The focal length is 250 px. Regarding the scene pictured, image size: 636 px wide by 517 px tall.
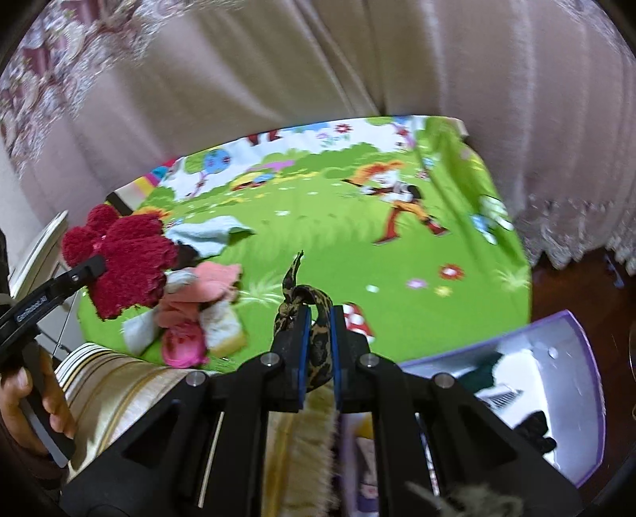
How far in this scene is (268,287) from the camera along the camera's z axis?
0.329 meters

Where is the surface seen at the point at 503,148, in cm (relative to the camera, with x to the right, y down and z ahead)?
(50.3, -27.4, 50.0)

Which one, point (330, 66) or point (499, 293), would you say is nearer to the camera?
point (499, 293)

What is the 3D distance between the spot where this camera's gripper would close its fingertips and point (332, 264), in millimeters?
208

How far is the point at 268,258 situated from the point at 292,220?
91mm

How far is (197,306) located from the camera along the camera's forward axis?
0.288m

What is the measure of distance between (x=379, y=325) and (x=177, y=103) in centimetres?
72.9

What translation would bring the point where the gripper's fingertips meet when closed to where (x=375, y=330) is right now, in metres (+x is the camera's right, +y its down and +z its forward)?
(0.059, 0.056, 0.126)

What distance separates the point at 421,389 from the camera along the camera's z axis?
0.062 m

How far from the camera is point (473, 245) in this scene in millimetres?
301

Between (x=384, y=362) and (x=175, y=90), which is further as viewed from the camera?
(x=175, y=90)

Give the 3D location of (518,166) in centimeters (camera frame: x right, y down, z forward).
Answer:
(59.3, -24.3, 52.7)

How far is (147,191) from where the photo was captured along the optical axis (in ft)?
1.941

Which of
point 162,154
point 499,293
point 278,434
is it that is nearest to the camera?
point 278,434

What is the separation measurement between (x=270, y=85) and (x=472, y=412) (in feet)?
2.265

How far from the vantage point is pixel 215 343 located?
0.806 feet

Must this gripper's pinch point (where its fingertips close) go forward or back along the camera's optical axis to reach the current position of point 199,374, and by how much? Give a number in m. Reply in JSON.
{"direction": "back", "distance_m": 0.066}

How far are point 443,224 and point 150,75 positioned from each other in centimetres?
78.9

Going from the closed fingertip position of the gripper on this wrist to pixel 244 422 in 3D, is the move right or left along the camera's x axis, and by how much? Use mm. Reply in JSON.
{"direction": "left", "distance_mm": 20}

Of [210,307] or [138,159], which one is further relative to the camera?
[138,159]

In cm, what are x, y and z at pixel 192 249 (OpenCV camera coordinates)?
(-21.5, 0.4, 36.8)

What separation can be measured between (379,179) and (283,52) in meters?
0.393

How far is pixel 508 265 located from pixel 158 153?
0.965 m

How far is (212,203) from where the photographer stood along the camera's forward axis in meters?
0.549

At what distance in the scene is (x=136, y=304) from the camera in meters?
0.161

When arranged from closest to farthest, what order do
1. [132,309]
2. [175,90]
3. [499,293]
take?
1. [499,293]
2. [132,309]
3. [175,90]

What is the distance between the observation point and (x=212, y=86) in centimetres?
49.5
